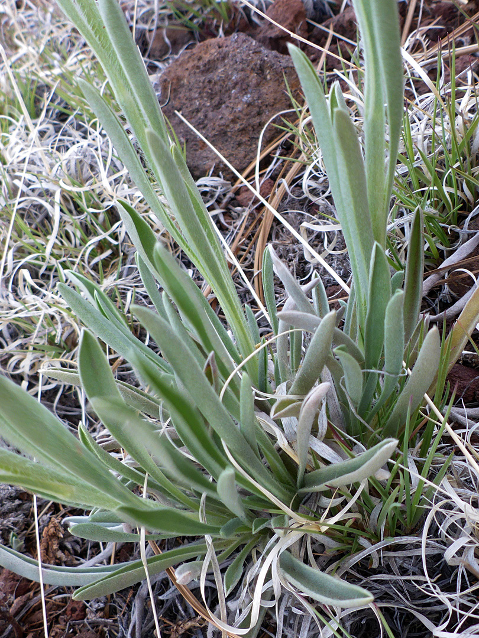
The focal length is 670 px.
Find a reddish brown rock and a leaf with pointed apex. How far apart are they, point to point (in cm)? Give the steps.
Reddish brown rock: pixel (226, 100), depth ~ 46.8 cm
Leaf with pointed apex: pixel (414, 277), depth ~ 26.8 cm
Gap in the image plane ~ 15.8 cm
Depth gap = 46.8 - 26.8 = 20.0 cm
Distance = sqrt(gap in the image plane**2 + depth gap**2) = sqrt(15.8**2 + 20.0**2) = 25.5 cm
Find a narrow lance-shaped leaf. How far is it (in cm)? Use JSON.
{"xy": [353, 206], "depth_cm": 24.6}
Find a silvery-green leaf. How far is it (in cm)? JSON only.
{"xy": [137, 572], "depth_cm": 26.7}
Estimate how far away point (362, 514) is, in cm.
28.0
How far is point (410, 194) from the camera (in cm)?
35.5
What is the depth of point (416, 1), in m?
0.462
